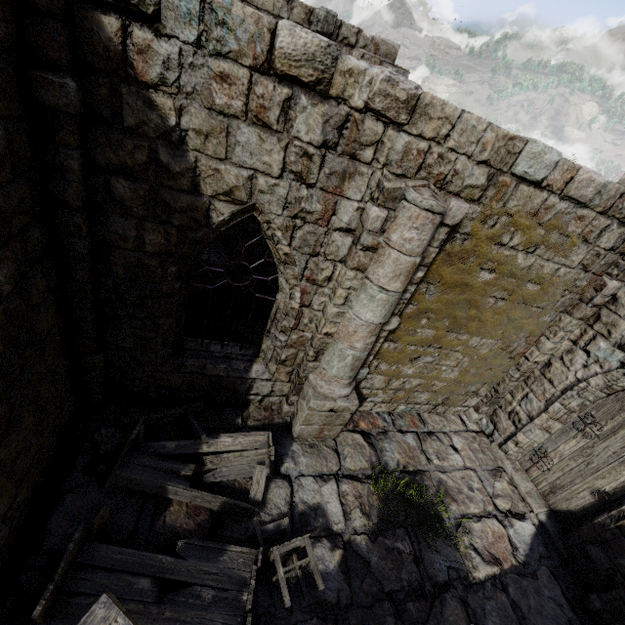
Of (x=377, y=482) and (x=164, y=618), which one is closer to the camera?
(x=164, y=618)

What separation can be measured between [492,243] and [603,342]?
3545 millimetres

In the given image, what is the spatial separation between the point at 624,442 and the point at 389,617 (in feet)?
17.6

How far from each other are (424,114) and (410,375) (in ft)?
16.6

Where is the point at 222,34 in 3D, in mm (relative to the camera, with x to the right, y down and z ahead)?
(-864, -2657, 2988)

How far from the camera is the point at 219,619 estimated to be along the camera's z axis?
3787mm

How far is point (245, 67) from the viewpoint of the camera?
317cm

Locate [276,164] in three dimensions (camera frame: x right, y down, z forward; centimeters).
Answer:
(-43, -180, 379)

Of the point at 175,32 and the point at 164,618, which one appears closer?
the point at 175,32

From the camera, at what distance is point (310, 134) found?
3650mm

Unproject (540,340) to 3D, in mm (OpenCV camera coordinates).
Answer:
(5153, 629, 7062)

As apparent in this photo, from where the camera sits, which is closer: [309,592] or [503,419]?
[309,592]

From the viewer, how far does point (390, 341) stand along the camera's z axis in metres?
6.16

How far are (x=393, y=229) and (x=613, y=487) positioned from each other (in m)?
6.67

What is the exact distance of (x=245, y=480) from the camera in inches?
213

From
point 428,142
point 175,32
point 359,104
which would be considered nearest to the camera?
point 175,32

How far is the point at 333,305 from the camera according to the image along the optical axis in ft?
16.5

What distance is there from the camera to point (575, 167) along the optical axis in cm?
454

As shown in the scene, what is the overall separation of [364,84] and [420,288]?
3.18m

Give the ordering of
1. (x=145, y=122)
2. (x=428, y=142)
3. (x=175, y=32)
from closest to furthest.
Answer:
(x=175, y=32), (x=145, y=122), (x=428, y=142)

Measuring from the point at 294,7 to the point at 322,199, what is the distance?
464 centimetres

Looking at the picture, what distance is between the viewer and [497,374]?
7.67m

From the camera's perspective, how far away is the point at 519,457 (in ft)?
25.3
